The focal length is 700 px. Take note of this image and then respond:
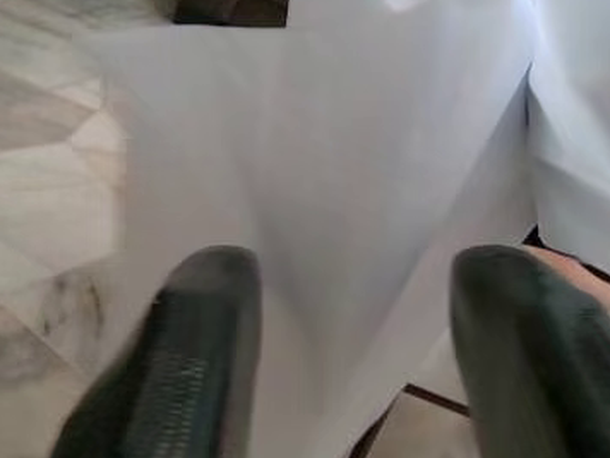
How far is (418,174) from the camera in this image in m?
0.100

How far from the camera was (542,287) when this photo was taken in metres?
0.077

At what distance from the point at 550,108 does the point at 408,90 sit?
0.020 m

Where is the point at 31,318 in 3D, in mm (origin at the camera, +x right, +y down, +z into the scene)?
(-428, 139, 1075)

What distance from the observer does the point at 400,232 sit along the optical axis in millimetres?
102

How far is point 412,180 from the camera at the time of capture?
100mm

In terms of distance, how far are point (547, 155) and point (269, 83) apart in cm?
4.6

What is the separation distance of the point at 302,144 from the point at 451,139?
25 mm

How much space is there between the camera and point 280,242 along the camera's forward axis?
0.115 meters

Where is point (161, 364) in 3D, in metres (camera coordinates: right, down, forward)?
(-0.013, 0.013, 0.065)

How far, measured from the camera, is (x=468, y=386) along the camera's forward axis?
3.52 inches

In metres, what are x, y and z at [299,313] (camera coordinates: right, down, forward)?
(-0.001, 0.014, 0.116)

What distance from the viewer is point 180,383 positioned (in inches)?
2.47

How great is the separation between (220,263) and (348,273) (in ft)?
0.100

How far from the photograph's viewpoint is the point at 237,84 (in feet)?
0.396

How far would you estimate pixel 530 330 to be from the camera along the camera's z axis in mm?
72
